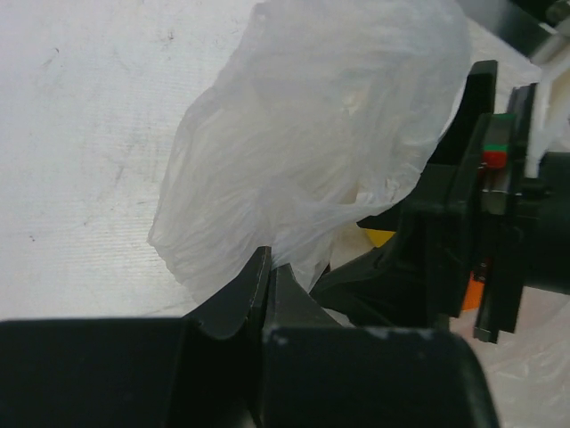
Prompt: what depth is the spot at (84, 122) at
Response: The spot at (84, 122) sits about 29.2 cm away.

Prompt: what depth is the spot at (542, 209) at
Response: The spot at (542, 209) sits about 12.4 cm away.

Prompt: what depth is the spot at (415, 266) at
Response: The spot at (415, 266) sits about 13.5 cm away.

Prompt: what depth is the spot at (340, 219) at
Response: The spot at (340, 219) sits about 14.9 cm away.

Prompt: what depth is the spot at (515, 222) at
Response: The spot at (515, 222) sits about 11.8 cm away.

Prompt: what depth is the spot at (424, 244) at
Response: The spot at (424, 244) sits about 12.2 cm away.

